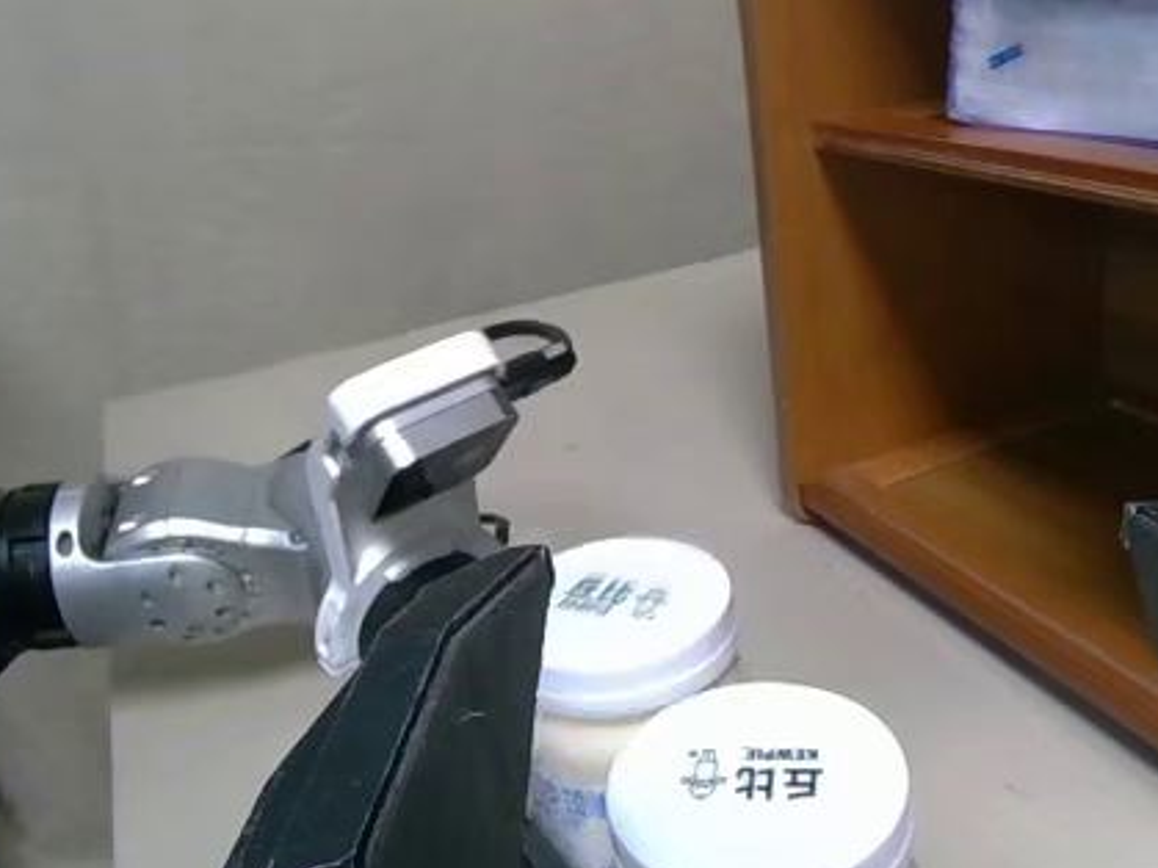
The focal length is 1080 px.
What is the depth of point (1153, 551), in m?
0.10
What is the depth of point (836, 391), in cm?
44.1
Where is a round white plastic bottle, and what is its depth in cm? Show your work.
Position in the image: (761, 794)
Edge pixels: (616, 834), (914, 819)
Span in pixels = √((914 - 616)² + (834 - 819)²) = 298 px
Actual span ≈ 4.8 cm
Depth = focal length · actual span / span in pixels = 1080 · 4.8 / 298 = 17.4 cm
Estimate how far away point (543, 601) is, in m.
0.11
